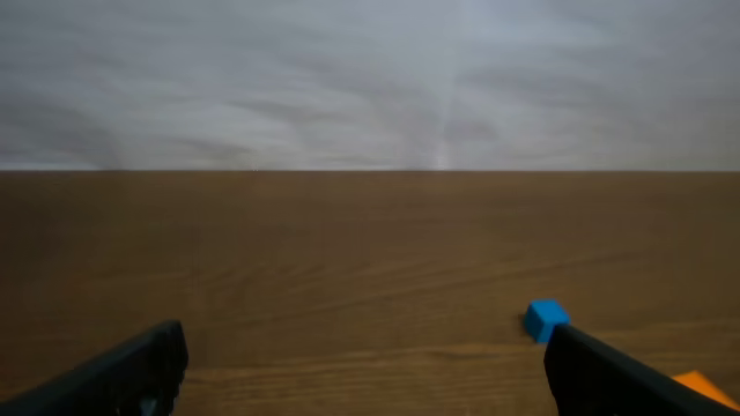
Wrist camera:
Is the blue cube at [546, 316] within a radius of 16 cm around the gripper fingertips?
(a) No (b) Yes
a

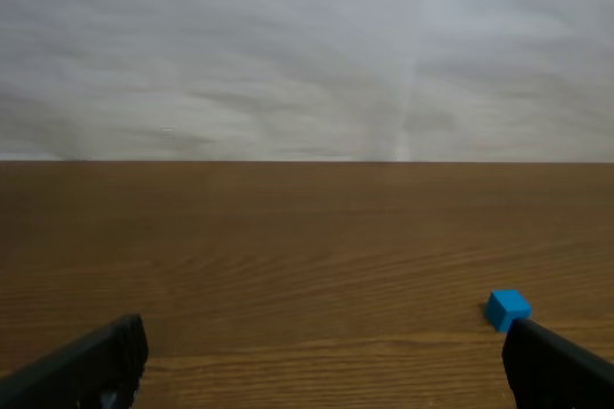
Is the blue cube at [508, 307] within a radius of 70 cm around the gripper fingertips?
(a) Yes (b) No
a

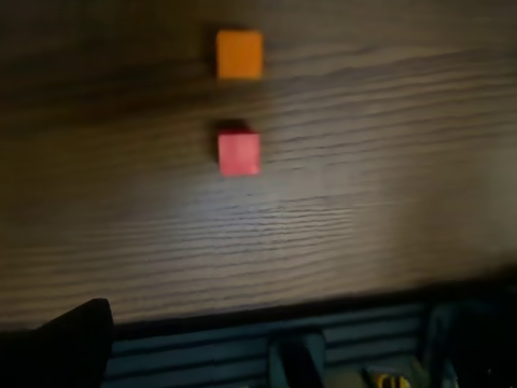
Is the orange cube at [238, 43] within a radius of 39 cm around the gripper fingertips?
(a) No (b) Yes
b

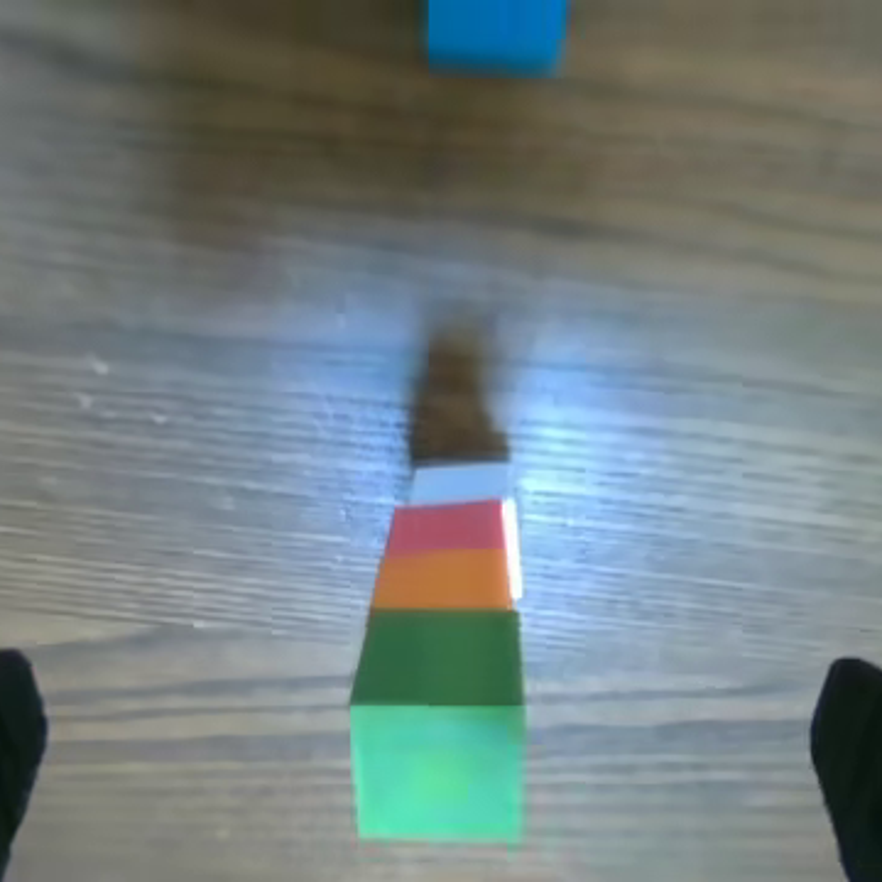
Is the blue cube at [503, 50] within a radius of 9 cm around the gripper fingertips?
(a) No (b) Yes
a

